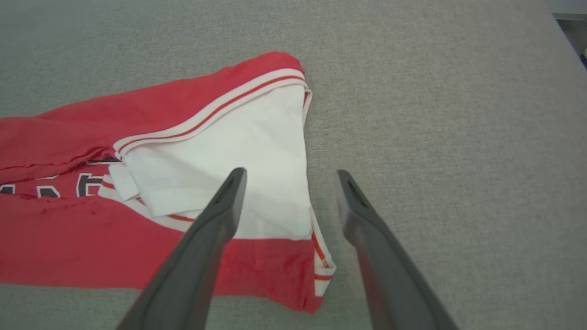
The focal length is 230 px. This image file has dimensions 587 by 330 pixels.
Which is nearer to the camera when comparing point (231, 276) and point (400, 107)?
point (231, 276)

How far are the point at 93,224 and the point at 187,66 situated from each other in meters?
0.156

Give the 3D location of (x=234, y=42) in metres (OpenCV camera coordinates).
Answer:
(-0.057, -0.118, 0.219)

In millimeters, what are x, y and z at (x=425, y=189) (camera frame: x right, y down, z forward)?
(98, 20, 165)

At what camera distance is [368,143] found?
0.579ft

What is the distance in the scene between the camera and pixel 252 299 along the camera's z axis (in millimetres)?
155

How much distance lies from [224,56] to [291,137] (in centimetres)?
11.4

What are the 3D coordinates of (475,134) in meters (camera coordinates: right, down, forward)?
(0.146, -0.023, 0.174)

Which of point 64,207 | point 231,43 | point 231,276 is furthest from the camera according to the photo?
point 231,43

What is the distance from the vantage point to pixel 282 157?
6.63 inches

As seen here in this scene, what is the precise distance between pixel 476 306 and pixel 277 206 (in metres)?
0.149

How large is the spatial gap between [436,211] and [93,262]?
25.5 cm

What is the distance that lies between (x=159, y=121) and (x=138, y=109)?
26 millimetres

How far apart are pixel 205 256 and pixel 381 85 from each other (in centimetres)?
18.7

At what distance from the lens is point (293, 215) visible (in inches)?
6.13

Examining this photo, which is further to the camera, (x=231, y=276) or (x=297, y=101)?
(x=297, y=101)

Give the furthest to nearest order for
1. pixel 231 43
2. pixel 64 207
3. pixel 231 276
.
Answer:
pixel 231 43 > pixel 64 207 > pixel 231 276

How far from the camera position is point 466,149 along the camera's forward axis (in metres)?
0.171

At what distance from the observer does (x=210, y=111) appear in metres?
0.176

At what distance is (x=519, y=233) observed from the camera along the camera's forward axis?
15.2 centimetres

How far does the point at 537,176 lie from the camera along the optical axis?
0.532ft

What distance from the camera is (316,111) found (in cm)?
18.7
